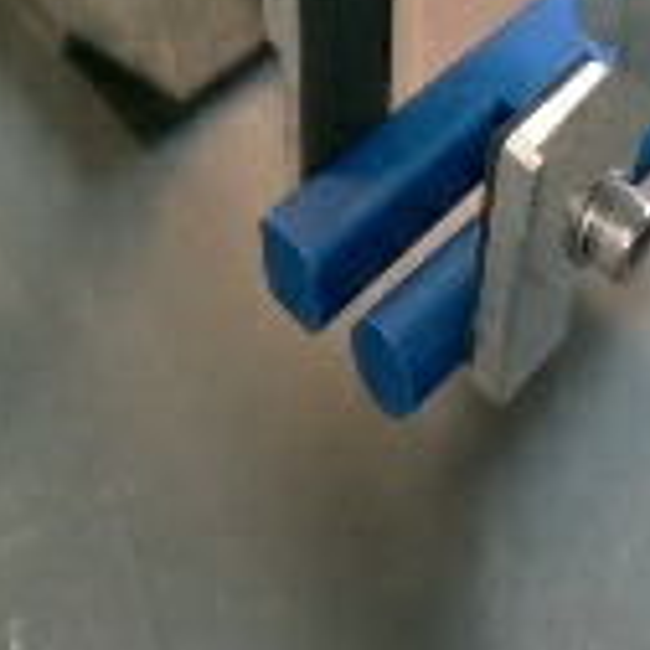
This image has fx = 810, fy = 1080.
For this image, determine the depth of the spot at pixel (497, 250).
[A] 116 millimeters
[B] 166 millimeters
A
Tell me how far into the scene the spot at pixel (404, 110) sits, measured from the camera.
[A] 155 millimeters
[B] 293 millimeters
A
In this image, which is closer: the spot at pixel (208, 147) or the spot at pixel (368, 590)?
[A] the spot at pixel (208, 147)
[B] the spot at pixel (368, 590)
B
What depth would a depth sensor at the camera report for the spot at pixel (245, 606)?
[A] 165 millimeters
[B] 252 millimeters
A
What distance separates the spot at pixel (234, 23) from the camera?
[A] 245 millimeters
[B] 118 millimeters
A
